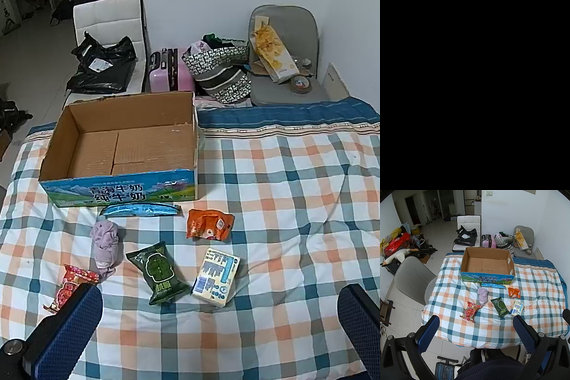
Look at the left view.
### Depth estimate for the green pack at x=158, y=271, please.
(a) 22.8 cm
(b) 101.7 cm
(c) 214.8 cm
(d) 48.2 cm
d

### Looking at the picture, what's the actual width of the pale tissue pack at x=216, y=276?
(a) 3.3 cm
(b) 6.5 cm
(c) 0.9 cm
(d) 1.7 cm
b

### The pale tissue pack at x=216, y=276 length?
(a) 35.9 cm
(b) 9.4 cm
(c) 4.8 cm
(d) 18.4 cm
b

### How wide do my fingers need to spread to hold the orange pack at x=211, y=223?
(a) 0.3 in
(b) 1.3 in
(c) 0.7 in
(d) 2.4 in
d

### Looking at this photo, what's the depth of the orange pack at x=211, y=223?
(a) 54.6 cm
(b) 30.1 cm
a

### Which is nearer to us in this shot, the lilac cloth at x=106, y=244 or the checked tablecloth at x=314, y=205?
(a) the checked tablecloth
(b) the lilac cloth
b

